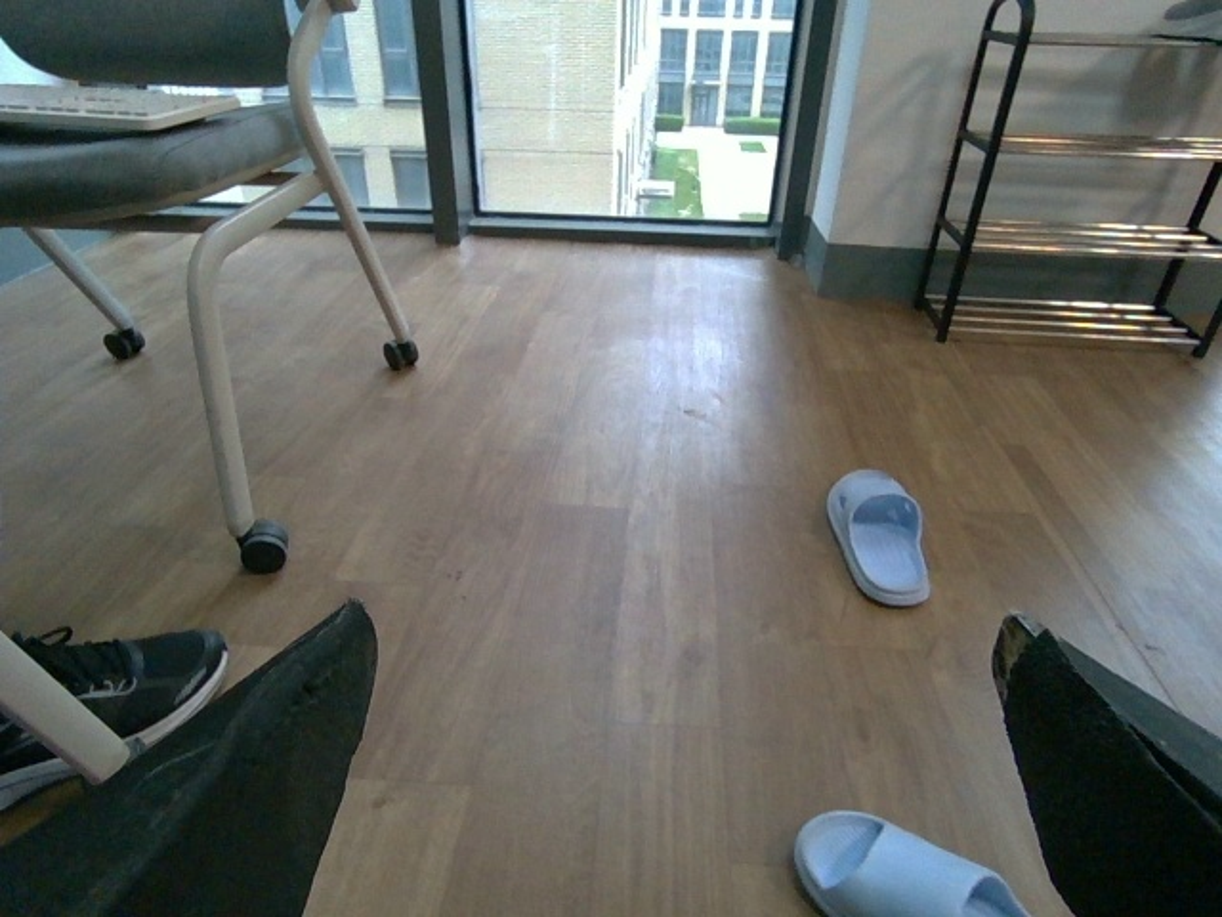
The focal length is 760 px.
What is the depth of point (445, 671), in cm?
73.2
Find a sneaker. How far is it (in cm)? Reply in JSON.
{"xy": [142, 686], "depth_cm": 66.7}
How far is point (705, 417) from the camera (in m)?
1.172
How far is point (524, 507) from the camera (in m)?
0.963
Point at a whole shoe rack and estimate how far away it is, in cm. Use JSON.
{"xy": [1148, 323], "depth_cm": 152.4}
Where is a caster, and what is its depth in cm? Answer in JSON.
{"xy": [264, 545], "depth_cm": 83.2}
